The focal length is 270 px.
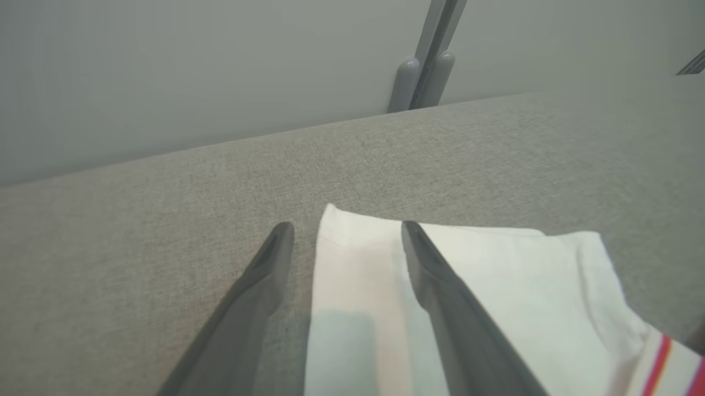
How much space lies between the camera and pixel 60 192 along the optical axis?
0.117 meters

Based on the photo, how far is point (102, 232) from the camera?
0.109m

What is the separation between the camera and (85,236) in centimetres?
10.7

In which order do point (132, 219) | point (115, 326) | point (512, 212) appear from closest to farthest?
point (115, 326)
point (132, 219)
point (512, 212)

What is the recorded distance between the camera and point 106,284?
97mm

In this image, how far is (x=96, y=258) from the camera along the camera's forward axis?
0.334 feet

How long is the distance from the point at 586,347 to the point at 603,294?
1.17 inches

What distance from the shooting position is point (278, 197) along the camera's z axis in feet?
0.424

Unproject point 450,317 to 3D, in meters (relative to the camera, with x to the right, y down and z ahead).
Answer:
(0.025, 0.028, 0.068)

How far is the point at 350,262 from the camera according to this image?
11.6cm

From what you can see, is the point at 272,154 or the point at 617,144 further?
the point at 617,144

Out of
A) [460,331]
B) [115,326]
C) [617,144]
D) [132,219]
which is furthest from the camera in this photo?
[617,144]

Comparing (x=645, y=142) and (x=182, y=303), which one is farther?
(x=645, y=142)

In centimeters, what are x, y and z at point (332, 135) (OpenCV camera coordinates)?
(-1.2, -4.5, 16.3)

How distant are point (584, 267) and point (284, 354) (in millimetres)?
143

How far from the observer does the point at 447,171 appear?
0.155 metres

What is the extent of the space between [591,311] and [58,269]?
22.1 cm

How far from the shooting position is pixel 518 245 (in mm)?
132

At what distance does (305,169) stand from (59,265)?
108mm

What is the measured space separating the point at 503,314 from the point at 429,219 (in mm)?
52

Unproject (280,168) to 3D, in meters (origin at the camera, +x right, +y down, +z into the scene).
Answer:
(-0.038, -0.021, 0.140)

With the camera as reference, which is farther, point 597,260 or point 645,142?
point 645,142

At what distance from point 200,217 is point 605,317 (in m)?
0.184
